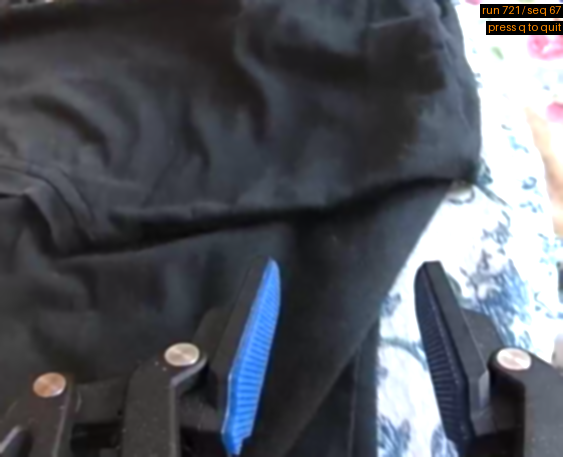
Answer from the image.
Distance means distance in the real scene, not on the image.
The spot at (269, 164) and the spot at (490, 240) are 9.8cm apart.
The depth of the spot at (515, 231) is 15.9cm.
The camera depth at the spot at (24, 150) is 25.5cm.
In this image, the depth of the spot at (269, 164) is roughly 19.8cm.
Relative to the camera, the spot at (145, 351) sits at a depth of 16.3cm.
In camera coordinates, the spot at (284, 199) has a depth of 17.8cm.
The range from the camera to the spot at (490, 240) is 16.0cm.
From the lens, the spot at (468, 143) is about 18.1cm away.
